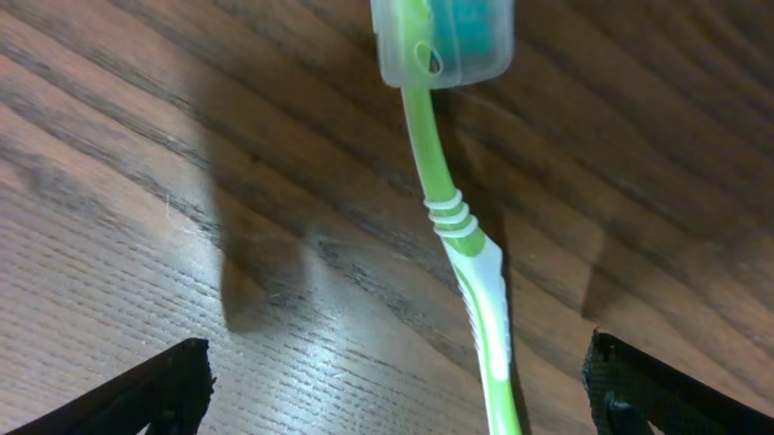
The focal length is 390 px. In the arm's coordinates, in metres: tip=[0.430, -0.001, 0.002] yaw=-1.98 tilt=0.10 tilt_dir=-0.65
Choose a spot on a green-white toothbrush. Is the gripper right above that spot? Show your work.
Green-white toothbrush: pixel (444, 36)
Going straight down, the gripper lands at: (385, 327)
Error right in the picture ≈ 0.010 m
Error up in the picture ≈ 0.071 m
Picture right, in the arm's axes = (cos(yaw), sin(yaw)) = (cos(-1.98), sin(-1.98)) = (-0.398, -0.917)
Picture up, in the arm's axes = (-sin(yaw), cos(yaw)) = (0.917, -0.398)
Move = error right · picture right + error up · picture up = 0.010 · (-0.398, -0.917) + 0.071 · (0.917, -0.398) = (0.061, -0.037) m
Target = tip + move = (0.430, -0.001) + (0.061, -0.037) = (0.491, -0.038) m
Distance to move = √(0.061² + (-0.037)²) = 0.071 m
Lined up (within 0.02 m)? 0.071 ≥ 0.02, so no
